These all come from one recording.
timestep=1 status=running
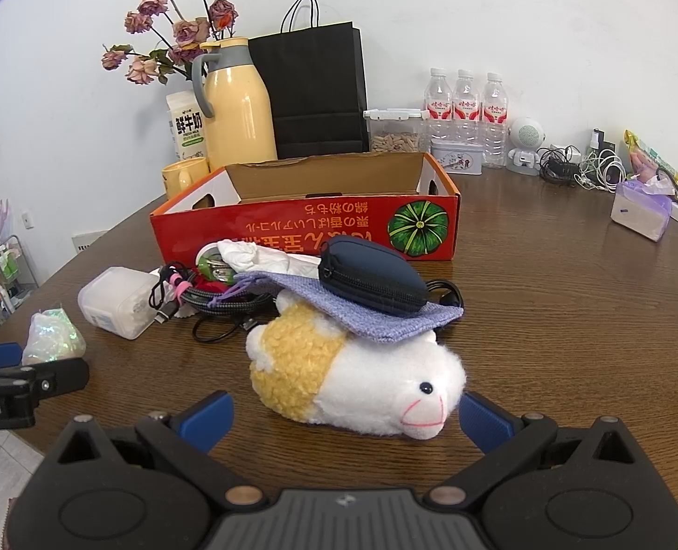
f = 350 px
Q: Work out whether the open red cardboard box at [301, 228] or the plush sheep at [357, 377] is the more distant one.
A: the open red cardboard box
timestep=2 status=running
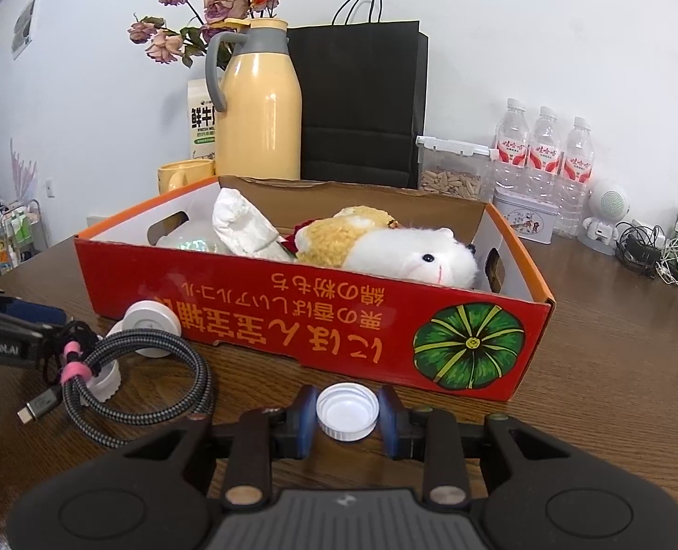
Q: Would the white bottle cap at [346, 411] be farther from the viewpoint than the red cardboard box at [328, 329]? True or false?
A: false
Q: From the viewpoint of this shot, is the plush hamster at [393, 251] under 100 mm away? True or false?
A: false
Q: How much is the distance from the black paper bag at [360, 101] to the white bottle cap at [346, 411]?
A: approx. 529 mm
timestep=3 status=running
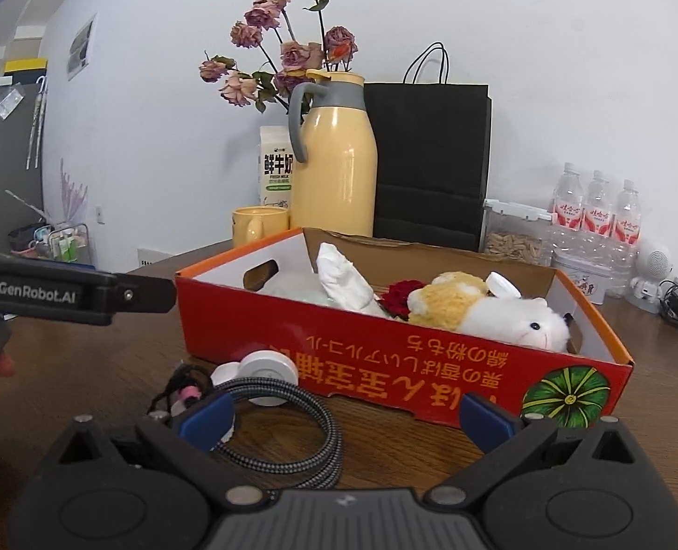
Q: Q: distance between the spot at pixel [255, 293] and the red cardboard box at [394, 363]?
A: approx. 98 mm
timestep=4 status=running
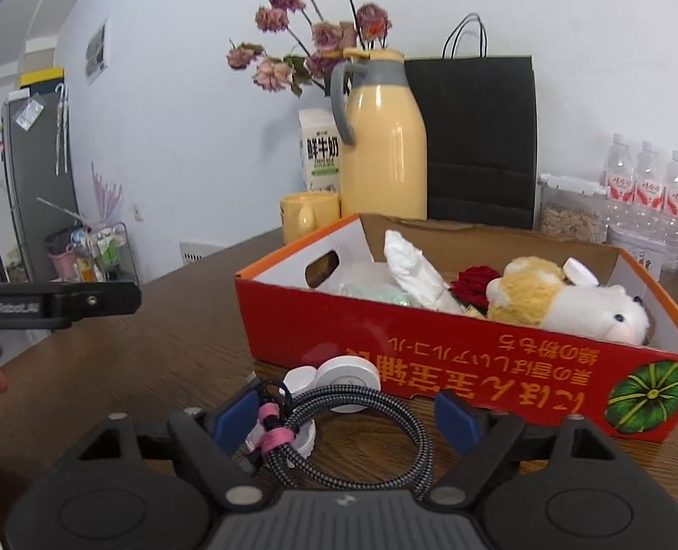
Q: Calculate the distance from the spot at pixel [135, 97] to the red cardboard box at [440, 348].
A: approx. 1638 mm
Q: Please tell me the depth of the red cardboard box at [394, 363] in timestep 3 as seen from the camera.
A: approx. 200 mm
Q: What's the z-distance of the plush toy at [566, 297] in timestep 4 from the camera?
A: approx. 190 mm
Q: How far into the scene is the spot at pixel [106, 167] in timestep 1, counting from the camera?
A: approx. 956 mm
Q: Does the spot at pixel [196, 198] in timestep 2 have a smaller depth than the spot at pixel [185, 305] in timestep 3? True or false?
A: false
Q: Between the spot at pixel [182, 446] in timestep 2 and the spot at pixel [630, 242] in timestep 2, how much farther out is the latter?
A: approx. 399 mm
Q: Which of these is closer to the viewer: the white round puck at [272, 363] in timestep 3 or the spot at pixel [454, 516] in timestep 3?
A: the spot at pixel [454, 516] in timestep 3
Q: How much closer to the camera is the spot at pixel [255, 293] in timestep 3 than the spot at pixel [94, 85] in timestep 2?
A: 634 mm
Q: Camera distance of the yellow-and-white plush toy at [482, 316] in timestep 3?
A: approx. 215 mm
